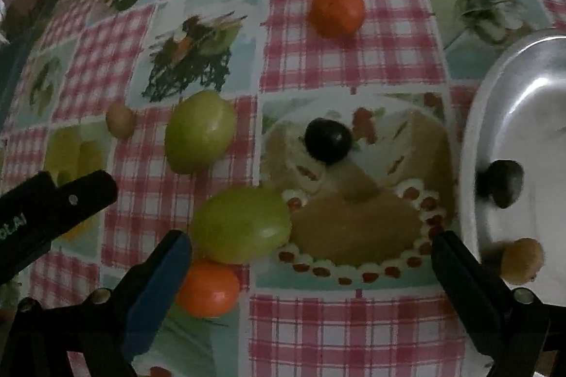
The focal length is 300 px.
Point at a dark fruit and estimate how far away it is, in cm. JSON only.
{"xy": [328, 139], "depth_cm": 15.5}
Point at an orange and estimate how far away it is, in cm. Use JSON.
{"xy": [336, 14], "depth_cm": 17.3}
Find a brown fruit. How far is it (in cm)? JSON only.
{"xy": [520, 266], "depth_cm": 11.5}
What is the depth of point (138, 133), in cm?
20.2
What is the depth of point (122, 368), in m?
0.04
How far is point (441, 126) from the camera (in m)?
0.17
